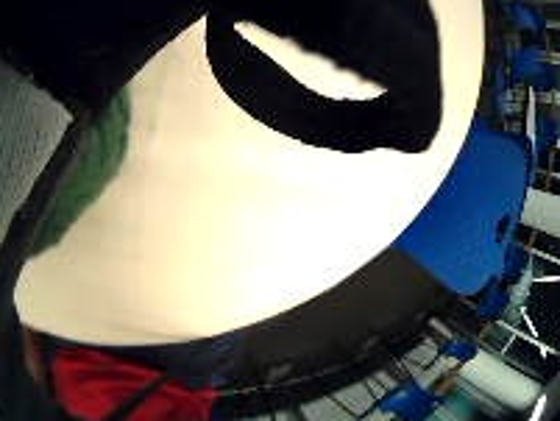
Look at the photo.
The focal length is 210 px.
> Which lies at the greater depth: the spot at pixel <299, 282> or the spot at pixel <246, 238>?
spot at pixel <299, 282>
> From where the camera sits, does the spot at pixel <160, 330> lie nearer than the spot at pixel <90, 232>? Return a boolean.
false
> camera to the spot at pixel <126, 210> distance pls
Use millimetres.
103
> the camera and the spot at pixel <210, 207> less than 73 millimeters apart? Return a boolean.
false
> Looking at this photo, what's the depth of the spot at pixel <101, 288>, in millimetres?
113
